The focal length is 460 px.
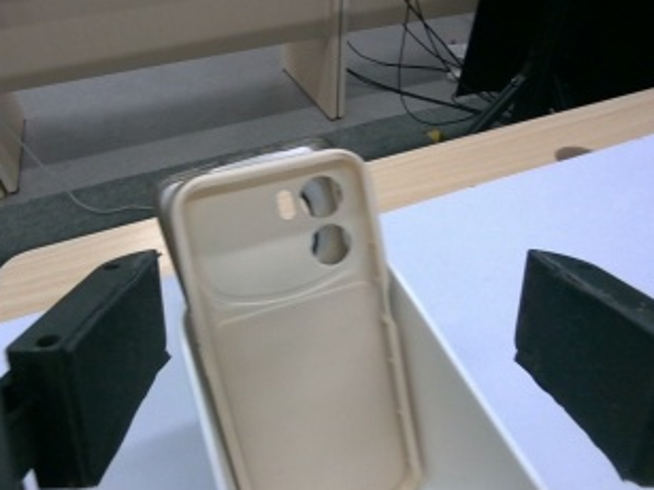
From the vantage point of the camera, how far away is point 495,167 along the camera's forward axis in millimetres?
477

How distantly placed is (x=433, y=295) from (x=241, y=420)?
0.172 meters

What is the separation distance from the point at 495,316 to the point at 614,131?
34.7 centimetres

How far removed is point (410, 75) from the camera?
6.831 ft

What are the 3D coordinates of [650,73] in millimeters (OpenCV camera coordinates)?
(795, -422, 1168)

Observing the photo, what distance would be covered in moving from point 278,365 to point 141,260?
122 mm

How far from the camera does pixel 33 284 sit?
355 mm

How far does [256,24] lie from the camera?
1.492m

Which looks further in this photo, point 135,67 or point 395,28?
point 395,28

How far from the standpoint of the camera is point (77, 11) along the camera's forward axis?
1.259 metres

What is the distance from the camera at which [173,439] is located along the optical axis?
0.850 feet

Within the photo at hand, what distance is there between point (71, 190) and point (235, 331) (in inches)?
61.99

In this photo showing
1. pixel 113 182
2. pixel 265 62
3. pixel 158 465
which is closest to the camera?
pixel 158 465

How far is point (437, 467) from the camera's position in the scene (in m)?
0.207

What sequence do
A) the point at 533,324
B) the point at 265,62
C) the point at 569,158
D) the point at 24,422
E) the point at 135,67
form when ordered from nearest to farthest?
the point at 24,422
the point at 533,324
the point at 569,158
the point at 135,67
the point at 265,62

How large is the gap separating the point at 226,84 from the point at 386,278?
2096 mm

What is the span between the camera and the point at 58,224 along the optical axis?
1.390 meters

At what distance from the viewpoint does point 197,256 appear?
17.8 cm

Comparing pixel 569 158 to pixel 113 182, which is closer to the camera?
pixel 569 158

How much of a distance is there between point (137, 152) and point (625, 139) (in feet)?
5.209

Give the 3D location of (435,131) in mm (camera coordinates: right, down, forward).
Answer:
(402, -424, 1740)

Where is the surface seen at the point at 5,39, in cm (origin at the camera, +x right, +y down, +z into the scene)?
(-89.5, -57.2, 123.0)

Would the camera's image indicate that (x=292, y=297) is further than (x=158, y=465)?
No
